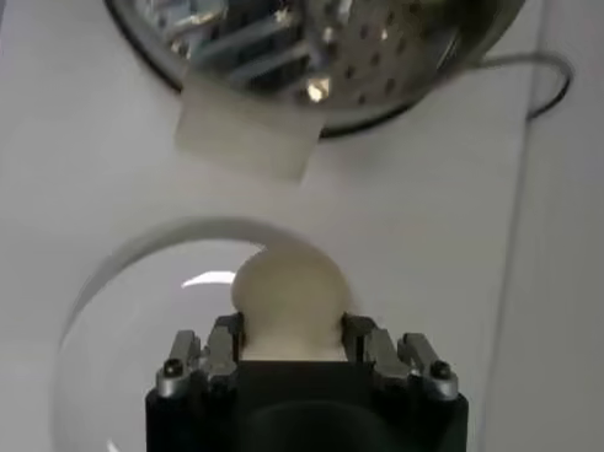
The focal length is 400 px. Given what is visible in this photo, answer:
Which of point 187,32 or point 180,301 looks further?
point 180,301

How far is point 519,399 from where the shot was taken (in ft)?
1.559

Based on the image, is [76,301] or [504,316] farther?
[504,316]

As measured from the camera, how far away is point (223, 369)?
0.146 meters

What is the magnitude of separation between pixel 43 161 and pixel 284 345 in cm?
32.8

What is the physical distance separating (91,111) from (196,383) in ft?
1.155

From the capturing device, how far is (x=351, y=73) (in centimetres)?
30.8

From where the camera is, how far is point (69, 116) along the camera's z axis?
39.1 cm

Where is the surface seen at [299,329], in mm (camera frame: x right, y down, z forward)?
(-2, 56, 216)

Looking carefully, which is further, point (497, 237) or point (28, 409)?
point (497, 237)

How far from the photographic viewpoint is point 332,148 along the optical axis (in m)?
0.452

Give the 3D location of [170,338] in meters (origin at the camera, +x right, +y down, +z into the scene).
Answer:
(-0.135, 0.115, 0.401)

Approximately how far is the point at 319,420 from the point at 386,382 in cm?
3.1

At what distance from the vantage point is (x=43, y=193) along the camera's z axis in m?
0.383

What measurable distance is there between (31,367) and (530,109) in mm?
625

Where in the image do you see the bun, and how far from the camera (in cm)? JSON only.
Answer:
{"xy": [289, 296], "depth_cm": 22.1}

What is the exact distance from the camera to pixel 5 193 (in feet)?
1.229

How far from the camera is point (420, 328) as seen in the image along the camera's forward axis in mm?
470
